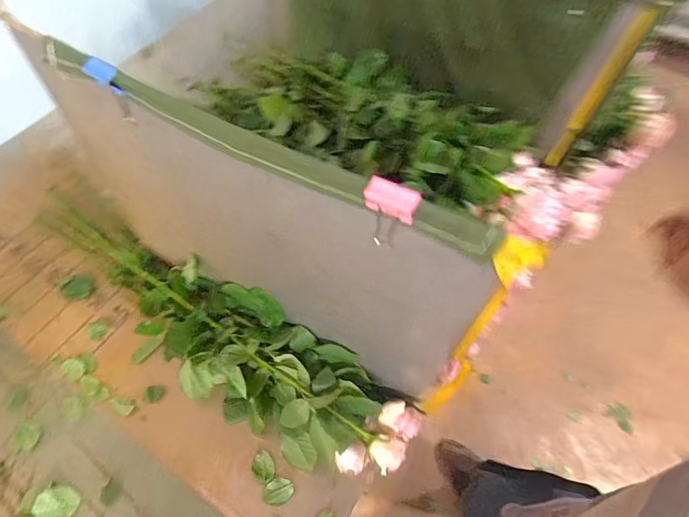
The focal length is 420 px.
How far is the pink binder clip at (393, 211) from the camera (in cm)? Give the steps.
Edges: (380, 176), (380, 246)
Physical span ≈ 4.5 cm
Apparent span = 246 - 176 = 70 px
Depth = focal length * physical span / apparent span = 420 * 4.5 / 70 = 27.0 cm
